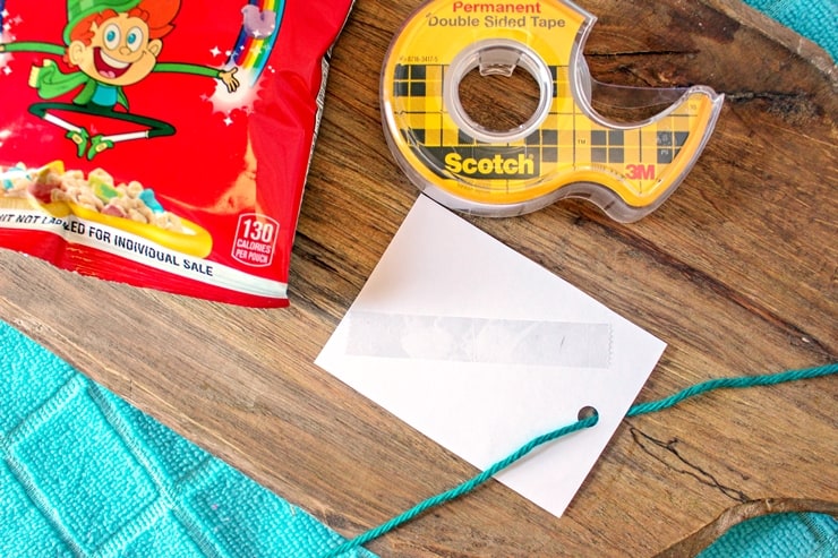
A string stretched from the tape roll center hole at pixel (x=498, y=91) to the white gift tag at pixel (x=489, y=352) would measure 76 millimetres.
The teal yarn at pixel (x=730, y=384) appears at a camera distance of 338 millimetres.
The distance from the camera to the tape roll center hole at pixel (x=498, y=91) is 343 millimetres.
